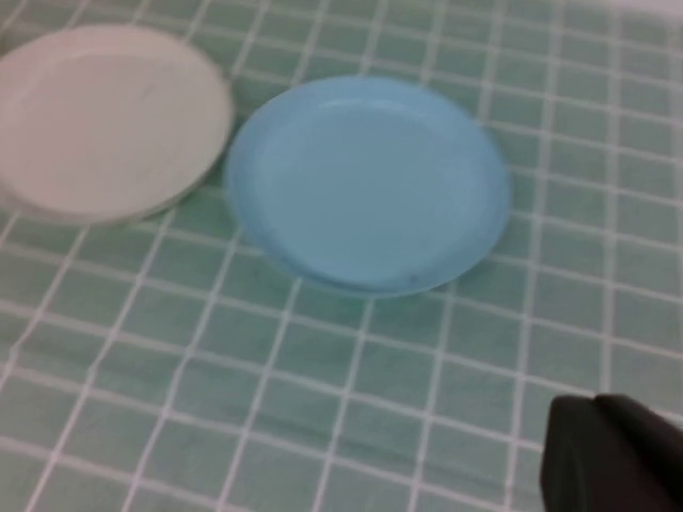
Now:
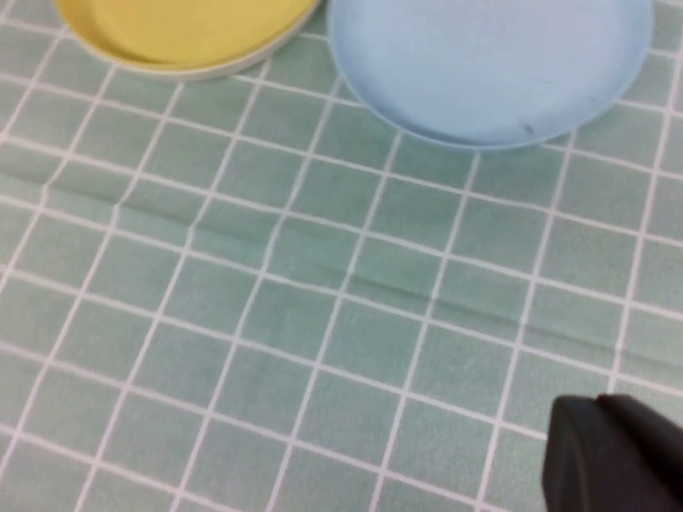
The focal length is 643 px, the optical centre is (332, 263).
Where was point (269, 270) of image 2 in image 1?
[172, 409]
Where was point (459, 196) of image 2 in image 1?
[354, 339]
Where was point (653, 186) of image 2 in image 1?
[526, 331]
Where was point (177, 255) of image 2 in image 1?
[77, 395]
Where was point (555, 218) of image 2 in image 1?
[443, 359]
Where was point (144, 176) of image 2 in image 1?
[44, 317]
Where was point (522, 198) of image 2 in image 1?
[413, 340]
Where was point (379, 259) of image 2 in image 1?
[282, 399]
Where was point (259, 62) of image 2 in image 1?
[164, 210]
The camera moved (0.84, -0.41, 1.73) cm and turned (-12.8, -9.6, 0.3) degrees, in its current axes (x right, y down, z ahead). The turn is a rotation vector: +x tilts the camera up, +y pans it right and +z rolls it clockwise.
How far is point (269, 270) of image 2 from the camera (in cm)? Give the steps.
Same point in image 1: (172, 409)
Lens distortion: small
With the camera's turn undone = (172, 409) rotated by (12.8, 9.6, -0.3) degrees = (286, 261)
Disparity in x = 286 - 269 = 17 px
Pixels from centre = 286 - 332 = -46 px
Depth = (focal length * move right - pixels from centre * move ahead) / disparity = (643 * 0.84 - (-46) * 1.73) / 17 = (540.12 - (-79.58)) / 17 = 619.7 / 17 = 36.5 cm
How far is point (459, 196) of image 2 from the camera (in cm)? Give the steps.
Same point in image 1: (354, 339)
Lens distortion: small
With the camera's turn undone = (354, 339) rotated by (12.8, 9.6, -0.3) degrees = (464, 194)
Disparity in x = 464 - 459 = 5 px, too small to triangulate
Depth by eye ~ 37.1 cm
